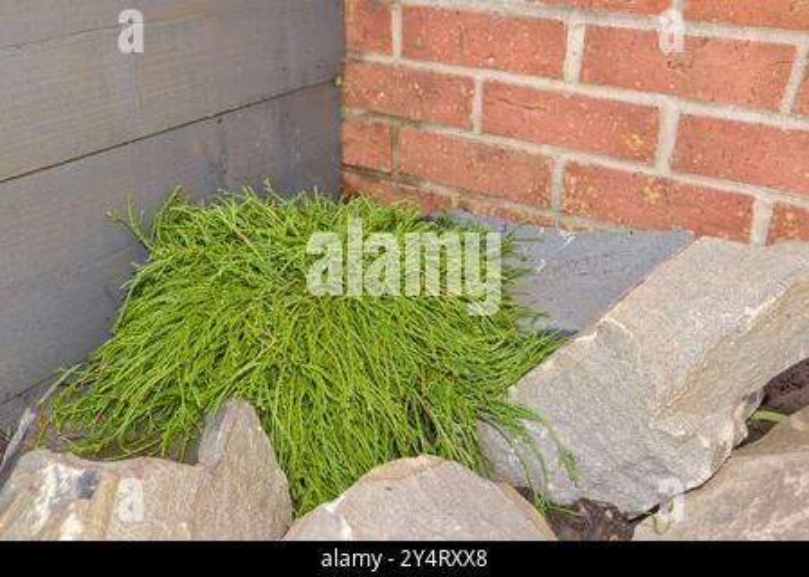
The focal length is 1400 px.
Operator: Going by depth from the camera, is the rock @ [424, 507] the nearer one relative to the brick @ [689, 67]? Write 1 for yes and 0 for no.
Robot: 1
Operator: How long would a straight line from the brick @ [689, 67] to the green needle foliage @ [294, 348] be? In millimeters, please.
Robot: 498 mm
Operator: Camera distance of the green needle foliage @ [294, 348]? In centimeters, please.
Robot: 125.0 cm
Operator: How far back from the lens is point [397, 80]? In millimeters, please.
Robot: 1608 mm
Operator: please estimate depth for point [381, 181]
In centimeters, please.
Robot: 168.1 cm
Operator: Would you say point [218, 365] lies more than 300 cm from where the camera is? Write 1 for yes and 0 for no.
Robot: 0
